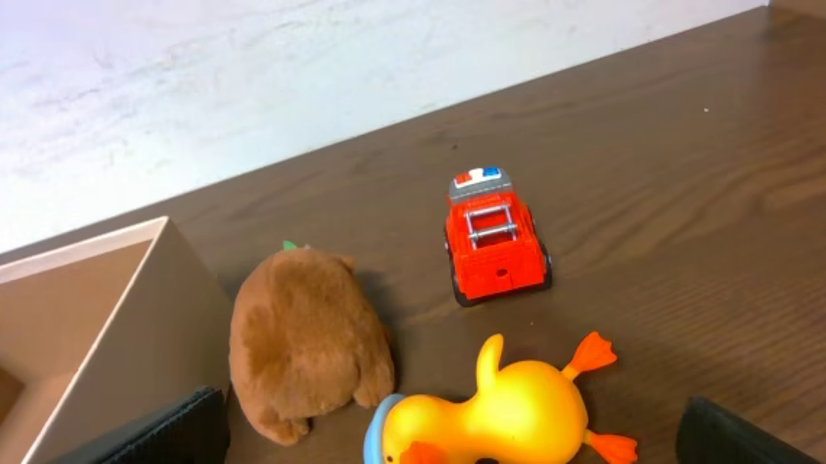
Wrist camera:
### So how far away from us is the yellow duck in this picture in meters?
0.202 metres

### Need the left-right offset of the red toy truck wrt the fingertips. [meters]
0.031 metres to the right

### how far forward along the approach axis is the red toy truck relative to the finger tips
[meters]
0.183 metres

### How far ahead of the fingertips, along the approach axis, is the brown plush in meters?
0.131 metres

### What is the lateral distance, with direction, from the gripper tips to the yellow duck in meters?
0.031 metres to the right

